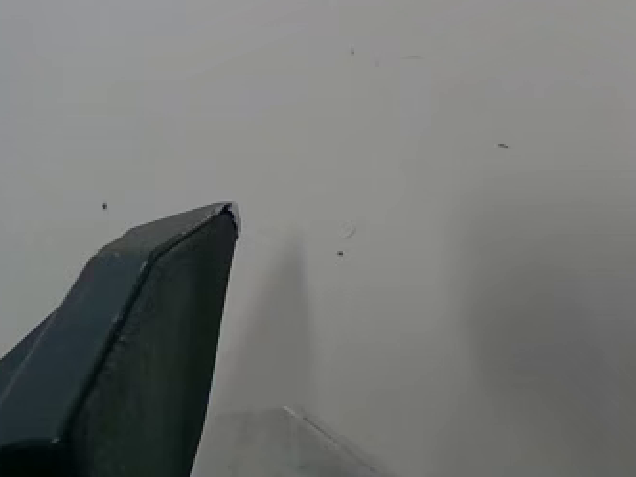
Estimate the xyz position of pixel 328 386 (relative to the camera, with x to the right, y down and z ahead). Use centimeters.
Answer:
(0.2, 2.3, 12.2)

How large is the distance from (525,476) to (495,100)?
0.221ft

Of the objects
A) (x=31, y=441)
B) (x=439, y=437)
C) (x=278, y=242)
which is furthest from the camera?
(x=278, y=242)

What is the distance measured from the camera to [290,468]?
0.387 ft

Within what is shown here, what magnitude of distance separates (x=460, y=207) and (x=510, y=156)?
1.4cm

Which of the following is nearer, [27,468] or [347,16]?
[27,468]

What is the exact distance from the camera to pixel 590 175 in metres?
0.125

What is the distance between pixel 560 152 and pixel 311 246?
0.047 meters

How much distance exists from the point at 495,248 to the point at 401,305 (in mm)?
18

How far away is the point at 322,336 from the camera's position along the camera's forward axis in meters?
0.126

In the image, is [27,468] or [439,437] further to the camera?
[439,437]

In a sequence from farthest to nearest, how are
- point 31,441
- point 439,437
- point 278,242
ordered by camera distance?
1. point 278,242
2. point 439,437
3. point 31,441

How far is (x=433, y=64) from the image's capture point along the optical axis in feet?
0.477

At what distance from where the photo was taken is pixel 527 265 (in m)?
0.121

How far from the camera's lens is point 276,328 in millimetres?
129

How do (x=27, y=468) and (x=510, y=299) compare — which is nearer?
(x=27, y=468)

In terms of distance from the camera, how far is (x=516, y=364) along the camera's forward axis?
0.115 m

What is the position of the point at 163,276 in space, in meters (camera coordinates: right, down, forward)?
(-0.015, 0.004, 0.080)

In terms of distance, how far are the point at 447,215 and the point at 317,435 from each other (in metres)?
0.042

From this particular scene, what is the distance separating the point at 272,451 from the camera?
0.393 feet

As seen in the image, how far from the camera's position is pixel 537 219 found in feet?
0.409

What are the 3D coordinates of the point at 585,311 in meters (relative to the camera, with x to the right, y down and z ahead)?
(0.042, 0.012, 0.115)

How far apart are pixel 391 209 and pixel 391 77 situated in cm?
3.0
